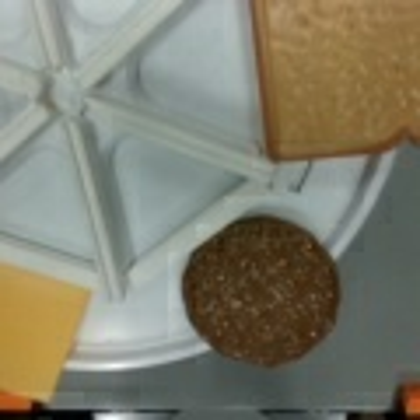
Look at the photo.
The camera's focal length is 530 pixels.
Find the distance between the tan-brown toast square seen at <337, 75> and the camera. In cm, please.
20.2 cm
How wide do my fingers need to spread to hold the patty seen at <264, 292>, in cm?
7.2 cm
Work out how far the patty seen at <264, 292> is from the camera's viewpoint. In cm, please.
24.6 cm
